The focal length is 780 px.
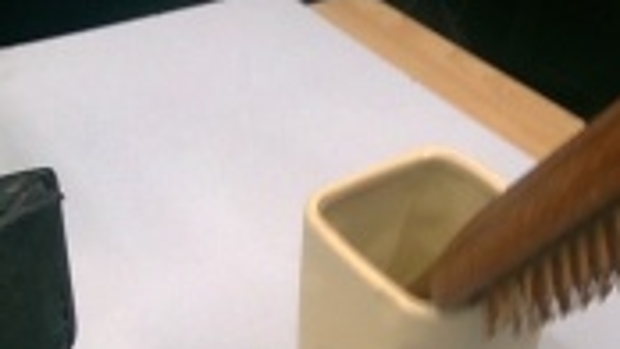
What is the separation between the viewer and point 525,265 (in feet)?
0.765

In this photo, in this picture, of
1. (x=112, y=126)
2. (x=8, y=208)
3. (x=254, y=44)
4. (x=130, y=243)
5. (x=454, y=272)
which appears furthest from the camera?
(x=254, y=44)

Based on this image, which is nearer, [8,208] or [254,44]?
[8,208]

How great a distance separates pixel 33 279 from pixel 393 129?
1.571ft

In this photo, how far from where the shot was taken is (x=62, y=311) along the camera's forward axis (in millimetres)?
89

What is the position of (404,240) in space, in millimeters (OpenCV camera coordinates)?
(44, 30, 356)

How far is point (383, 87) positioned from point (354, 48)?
64 mm

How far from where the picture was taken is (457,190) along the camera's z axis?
334mm

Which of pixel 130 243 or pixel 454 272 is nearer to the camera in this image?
pixel 454 272

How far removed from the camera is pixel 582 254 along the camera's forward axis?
222mm

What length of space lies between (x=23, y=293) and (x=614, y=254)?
17.6 centimetres

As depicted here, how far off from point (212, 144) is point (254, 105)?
0.186 feet

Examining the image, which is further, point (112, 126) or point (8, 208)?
point (112, 126)

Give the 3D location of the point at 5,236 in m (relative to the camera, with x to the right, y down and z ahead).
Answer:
(-0.029, 0.006, 0.079)

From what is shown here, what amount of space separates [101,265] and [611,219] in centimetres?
29.6

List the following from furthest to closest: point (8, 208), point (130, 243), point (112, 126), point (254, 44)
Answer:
point (254, 44) > point (112, 126) > point (130, 243) > point (8, 208)

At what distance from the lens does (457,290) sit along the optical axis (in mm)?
246

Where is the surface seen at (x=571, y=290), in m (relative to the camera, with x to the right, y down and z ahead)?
(0.080, 0.035, 0.230)

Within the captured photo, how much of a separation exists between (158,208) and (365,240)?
175 millimetres

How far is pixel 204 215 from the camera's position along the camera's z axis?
467mm

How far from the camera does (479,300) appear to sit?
25.9 centimetres

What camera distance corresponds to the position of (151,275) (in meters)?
0.426

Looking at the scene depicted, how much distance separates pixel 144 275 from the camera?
42.6cm
